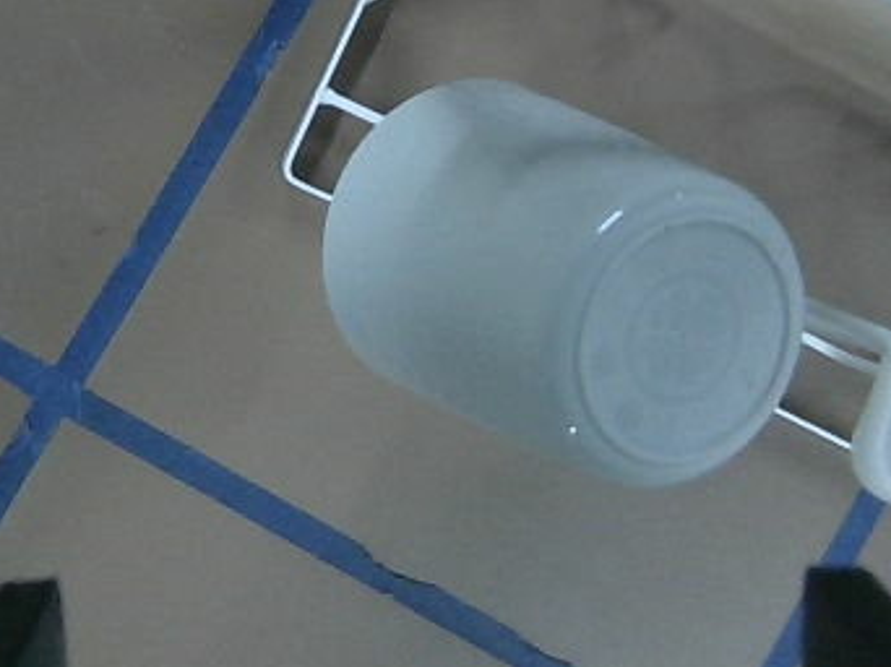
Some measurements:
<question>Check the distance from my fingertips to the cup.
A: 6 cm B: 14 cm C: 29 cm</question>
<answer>A: 6 cm</answer>
